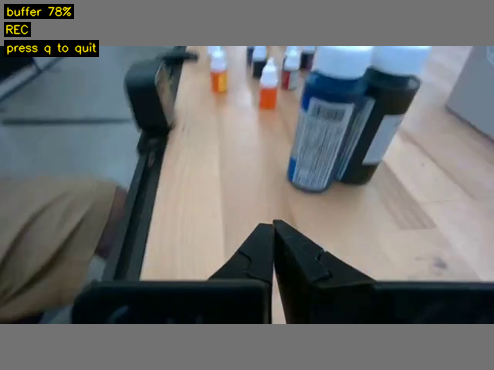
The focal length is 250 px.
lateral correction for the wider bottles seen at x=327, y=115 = 1.4 inches to the right.
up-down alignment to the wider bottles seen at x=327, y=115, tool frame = 1.7 inches up.
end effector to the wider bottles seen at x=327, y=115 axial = 2.3 inches.
